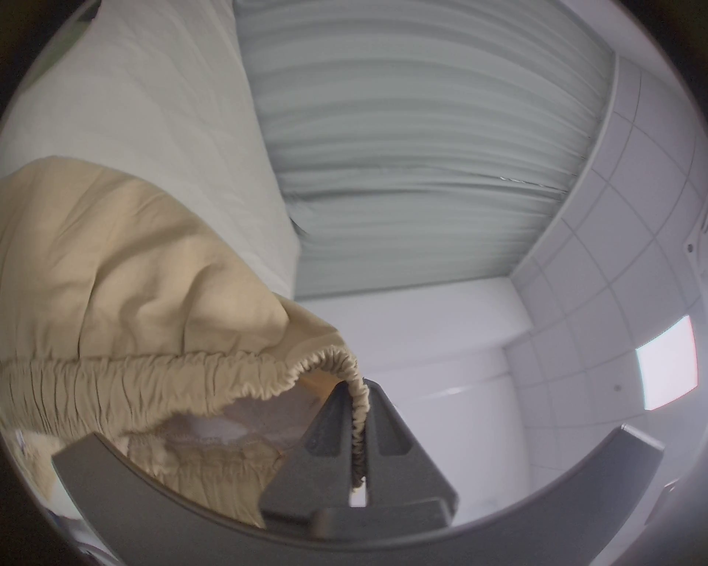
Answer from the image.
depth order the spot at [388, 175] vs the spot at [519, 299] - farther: The spot at [519, 299].
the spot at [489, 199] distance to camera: 1.23 m.
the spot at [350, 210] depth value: 1.30 m.
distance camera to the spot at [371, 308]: 2.02 m.
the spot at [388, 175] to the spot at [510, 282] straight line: 2.31 m.
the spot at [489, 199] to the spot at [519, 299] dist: 1.63 m.
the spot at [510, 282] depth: 2.16 m.
